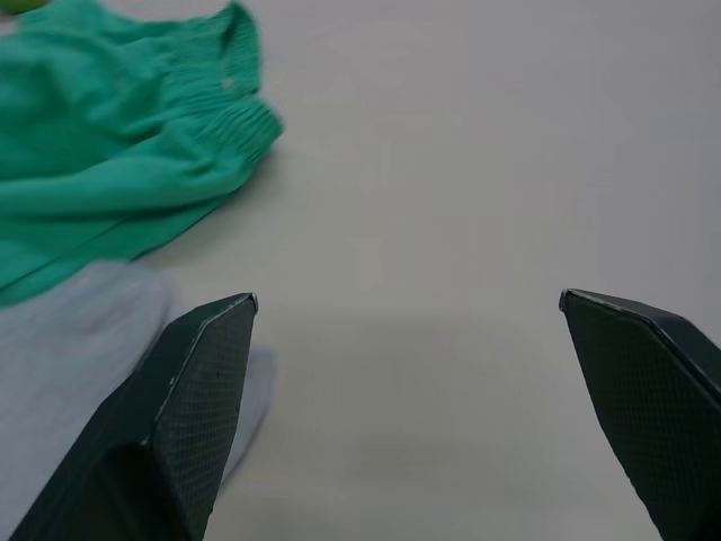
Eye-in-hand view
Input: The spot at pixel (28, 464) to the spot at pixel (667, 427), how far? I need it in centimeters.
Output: 17.8cm
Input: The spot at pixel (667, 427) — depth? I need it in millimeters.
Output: 67mm
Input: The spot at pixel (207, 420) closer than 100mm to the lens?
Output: yep
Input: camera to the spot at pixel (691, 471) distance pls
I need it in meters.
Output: 0.062m
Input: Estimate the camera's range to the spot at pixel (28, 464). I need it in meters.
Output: 0.144m
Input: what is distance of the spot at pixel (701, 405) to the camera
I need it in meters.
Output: 0.060m
